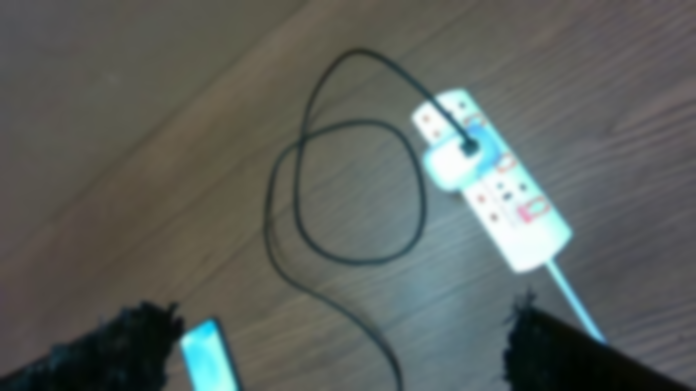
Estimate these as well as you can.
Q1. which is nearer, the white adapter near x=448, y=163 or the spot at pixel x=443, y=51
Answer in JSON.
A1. {"value": "white adapter near x=448, y=163"}

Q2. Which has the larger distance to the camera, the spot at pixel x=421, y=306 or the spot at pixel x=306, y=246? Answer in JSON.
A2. {"value": "spot at pixel x=306, y=246"}

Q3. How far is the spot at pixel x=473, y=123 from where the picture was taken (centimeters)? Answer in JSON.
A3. {"value_cm": 38.2}

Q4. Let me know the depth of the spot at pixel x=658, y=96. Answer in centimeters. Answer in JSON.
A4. {"value_cm": 33.9}

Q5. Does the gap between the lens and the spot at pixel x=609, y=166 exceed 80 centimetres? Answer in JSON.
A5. {"value": false}

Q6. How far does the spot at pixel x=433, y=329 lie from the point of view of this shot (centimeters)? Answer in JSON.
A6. {"value_cm": 39.2}

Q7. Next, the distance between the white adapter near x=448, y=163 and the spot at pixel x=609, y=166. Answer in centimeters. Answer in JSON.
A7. {"value_cm": 15.9}

